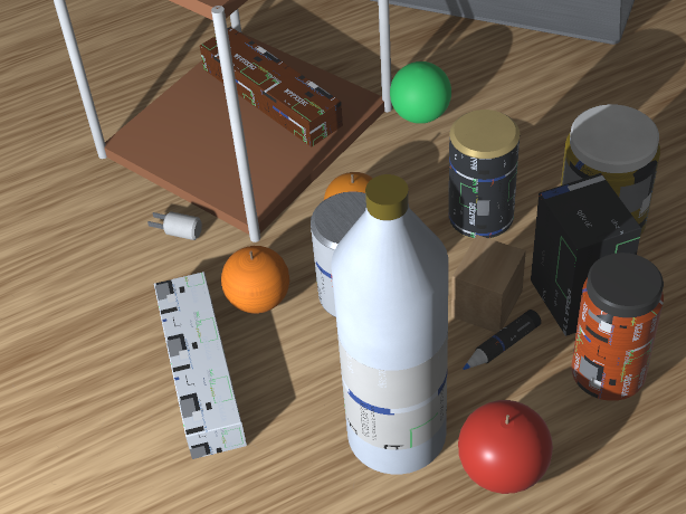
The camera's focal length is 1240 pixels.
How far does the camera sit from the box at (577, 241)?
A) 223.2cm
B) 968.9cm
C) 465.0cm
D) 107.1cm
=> D) 107.1cm
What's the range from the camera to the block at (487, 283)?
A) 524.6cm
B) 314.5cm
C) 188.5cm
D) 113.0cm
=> D) 113.0cm
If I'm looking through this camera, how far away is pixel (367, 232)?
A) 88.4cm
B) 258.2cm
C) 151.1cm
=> A) 88.4cm
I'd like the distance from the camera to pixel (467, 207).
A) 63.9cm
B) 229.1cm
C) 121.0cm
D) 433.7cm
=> C) 121.0cm
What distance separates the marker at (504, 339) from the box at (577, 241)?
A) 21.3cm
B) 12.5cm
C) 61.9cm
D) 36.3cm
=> B) 12.5cm
